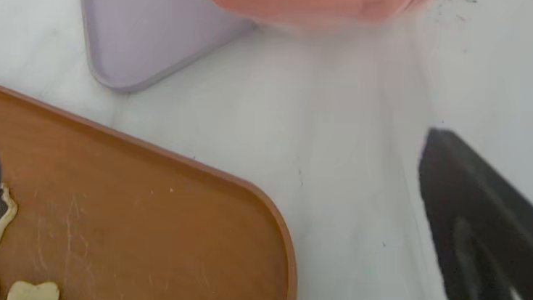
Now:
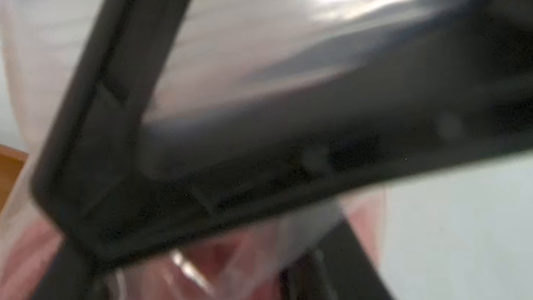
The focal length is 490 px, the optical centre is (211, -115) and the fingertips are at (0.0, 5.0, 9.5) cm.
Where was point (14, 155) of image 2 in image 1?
[233, 180]
